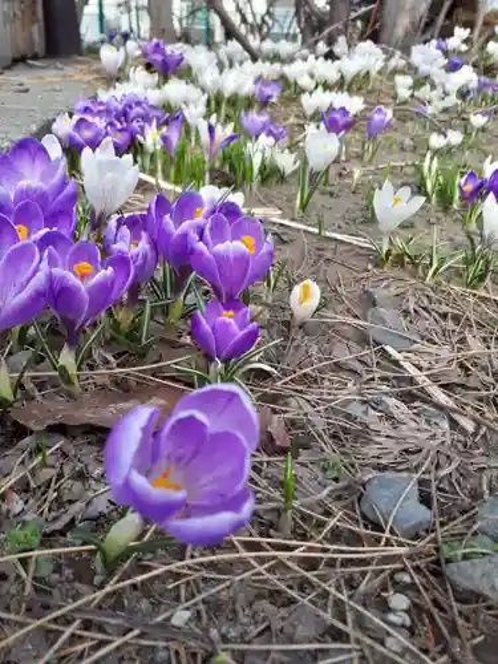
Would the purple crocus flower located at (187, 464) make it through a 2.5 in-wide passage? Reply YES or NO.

YES

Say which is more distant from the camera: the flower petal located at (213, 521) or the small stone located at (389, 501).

The more distant is the small stone.

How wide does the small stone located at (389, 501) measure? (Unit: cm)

Something like 3.1 cm.

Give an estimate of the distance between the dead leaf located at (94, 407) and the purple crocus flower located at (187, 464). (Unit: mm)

Around 118 mm.

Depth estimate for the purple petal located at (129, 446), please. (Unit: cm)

Estimated at 33.2 cm.

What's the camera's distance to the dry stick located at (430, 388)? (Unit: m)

Close to 0.526 m.

